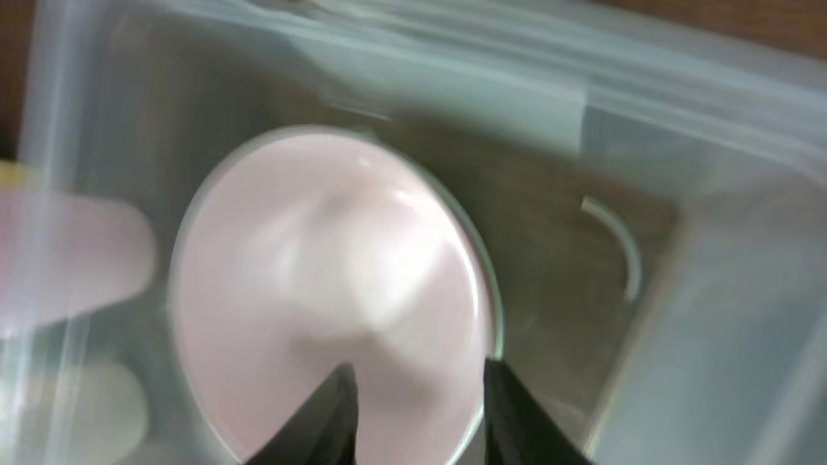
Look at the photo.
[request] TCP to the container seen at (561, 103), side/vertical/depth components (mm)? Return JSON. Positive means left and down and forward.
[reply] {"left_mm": -57, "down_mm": -49, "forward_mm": 92}
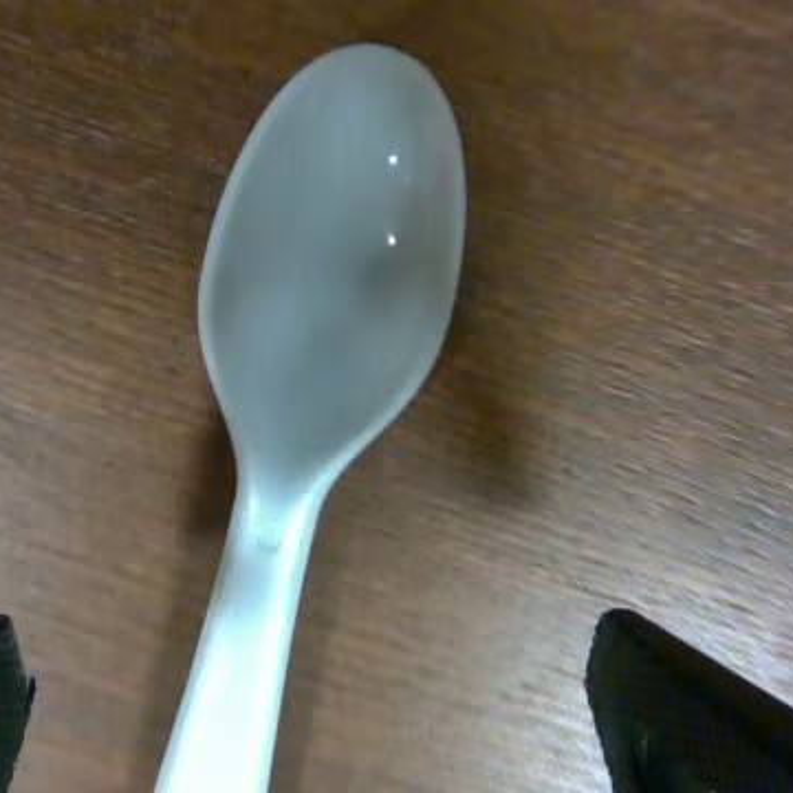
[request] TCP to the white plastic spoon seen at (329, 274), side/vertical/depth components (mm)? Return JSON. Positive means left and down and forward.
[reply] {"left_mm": -3, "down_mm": -46, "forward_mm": 19}
